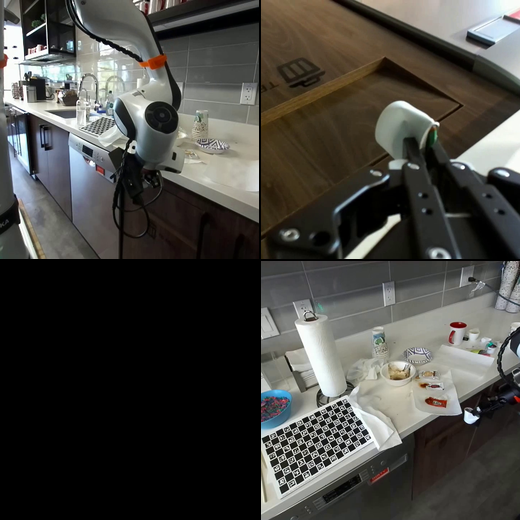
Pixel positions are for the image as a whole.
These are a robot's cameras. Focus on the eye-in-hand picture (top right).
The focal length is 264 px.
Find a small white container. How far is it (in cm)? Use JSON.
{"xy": [396, 124], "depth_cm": 17.0}
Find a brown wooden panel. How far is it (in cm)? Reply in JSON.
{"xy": [265, 161], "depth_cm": 29.4}
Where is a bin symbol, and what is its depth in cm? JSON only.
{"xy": [300, 71], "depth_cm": 39.9}
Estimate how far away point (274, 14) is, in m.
0.54
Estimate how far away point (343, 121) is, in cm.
33.3
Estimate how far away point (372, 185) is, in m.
0.11
